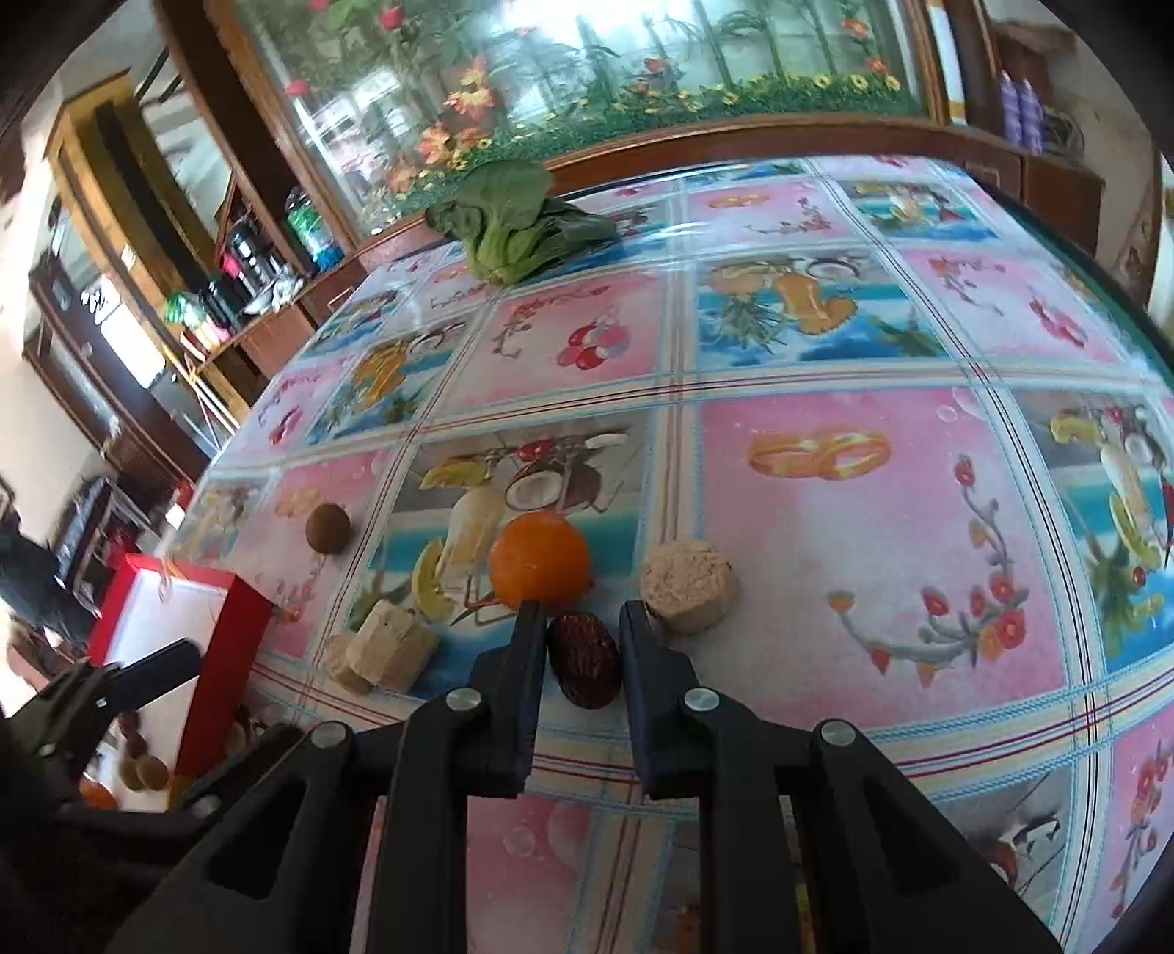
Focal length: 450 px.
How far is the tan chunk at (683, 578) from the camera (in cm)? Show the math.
Actual size ≈ 2.8 cm
Edge pixels: (654, 547), (721, 618)
Size in pixels = √((721 - 654)² + (618 - 547)²) = 98 px
Distance = focal length × actual size / size in pixels = 450 × 2.8 / 98 = 12.9 cm
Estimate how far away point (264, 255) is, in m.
1.232
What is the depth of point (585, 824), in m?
0.098
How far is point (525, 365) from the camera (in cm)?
24.4
